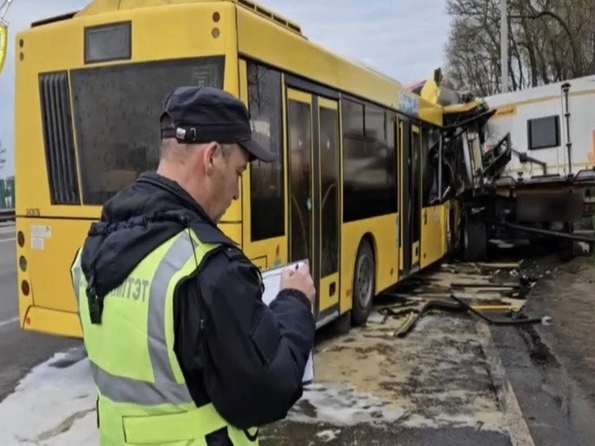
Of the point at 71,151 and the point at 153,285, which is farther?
the point at 71,151

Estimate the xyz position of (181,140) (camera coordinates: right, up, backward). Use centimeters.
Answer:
(-29, 21, -184)

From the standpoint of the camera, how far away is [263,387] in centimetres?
168

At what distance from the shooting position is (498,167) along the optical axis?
45.6ft

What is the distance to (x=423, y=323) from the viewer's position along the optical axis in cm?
863

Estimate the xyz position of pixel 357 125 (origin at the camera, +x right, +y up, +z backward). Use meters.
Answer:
(0.66, 1.08, -8.21)

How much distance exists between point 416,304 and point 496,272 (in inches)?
150

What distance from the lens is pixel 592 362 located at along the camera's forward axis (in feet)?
23.3

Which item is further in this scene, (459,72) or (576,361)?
(459,72)

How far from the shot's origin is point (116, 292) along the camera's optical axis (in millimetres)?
1743

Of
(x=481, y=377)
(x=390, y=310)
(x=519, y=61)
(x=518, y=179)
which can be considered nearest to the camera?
(x=481, y=377)

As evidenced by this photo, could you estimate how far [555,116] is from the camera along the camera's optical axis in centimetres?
1399

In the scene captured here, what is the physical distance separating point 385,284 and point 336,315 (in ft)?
6.06

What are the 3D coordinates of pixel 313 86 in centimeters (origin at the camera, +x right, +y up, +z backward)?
(15, 129, -702)

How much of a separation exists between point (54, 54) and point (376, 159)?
407cm

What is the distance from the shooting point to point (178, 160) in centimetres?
187

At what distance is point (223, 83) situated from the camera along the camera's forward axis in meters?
5.46

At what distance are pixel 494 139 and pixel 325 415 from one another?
10.2 m

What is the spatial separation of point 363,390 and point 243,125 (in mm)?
4465

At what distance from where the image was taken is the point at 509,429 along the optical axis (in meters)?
5.14

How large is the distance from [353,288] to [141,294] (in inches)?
259

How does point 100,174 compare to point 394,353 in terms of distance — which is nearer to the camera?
point 100,174

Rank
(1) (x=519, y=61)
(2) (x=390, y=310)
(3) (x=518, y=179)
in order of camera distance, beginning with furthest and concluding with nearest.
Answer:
(1) (x=519, y=61) → (3) (x=518, y=179) → (2) (x=390, y=310)
